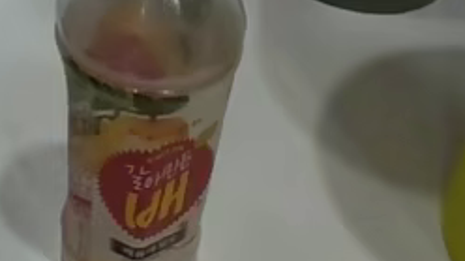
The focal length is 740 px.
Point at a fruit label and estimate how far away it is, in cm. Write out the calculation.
Pixel: (137, 184)
Edges: (69, 175), (207, 190)
Size in the image = sqrt((207 - 69)^2 + (190 - 175)^2) = 139 px
Real size: about 5.8 cm
Distance = focal length * real size / size in the image = 740 * 5.8 / 139 = 30.9 cm
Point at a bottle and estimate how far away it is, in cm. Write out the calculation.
Pixel: (150, 40)
Edges: (64, 61), (239, 61)
Size in the image = 239 - 64 = 175 px
Real size: about 6.0 cm
Distance = focal length * real size / size in the image = 740 * 6.0 / 175 = 25.4 cm
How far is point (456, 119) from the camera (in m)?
0.47
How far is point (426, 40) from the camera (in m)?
0.52
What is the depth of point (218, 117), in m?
0.28
